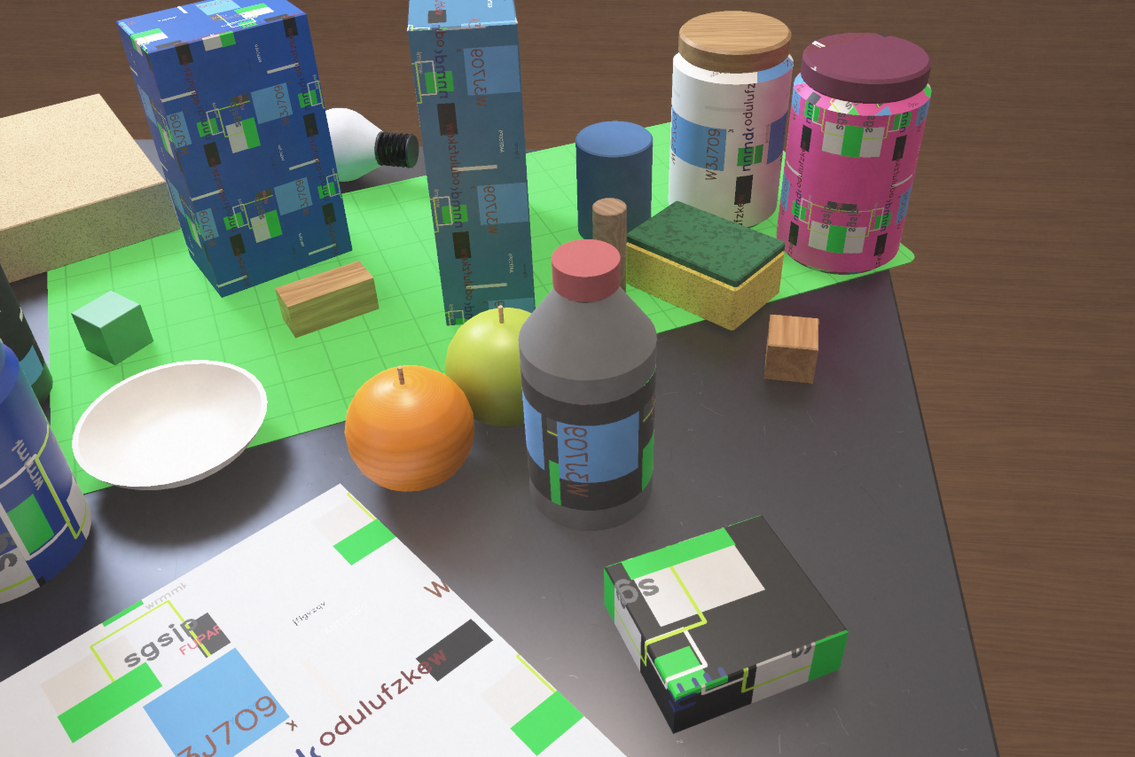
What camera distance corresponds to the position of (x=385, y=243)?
2.365ft

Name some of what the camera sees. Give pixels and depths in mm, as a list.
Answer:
- cube (113, 327): 610 mm

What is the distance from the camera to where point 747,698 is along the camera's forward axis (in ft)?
1.39

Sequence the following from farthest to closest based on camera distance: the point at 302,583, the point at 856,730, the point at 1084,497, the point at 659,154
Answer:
the point at 1084,497 > the point at 659,154 > the point at 302,583 > the point at 856,730

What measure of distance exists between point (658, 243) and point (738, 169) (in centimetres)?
9.1

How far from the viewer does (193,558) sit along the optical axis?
50.2 centimetres

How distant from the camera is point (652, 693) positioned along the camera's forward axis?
434 millimetres

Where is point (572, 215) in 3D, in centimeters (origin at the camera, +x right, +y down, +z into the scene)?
(0.4, -11.9, 74.2)

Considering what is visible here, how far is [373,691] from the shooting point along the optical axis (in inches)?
17.32

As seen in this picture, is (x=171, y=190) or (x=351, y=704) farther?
(x=171, y=190)

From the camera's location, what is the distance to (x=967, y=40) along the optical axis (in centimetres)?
276.1

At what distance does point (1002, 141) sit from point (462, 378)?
212.5 centimetres

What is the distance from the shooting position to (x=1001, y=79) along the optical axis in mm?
2562

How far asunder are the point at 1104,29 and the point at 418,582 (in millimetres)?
2968

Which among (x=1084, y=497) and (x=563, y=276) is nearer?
(x=563, y=276)

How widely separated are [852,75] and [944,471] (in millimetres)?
1050

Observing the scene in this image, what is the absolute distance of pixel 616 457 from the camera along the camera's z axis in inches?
18.83

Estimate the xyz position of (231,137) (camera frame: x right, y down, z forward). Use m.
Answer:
(-0.205, -0.147, 0.620)
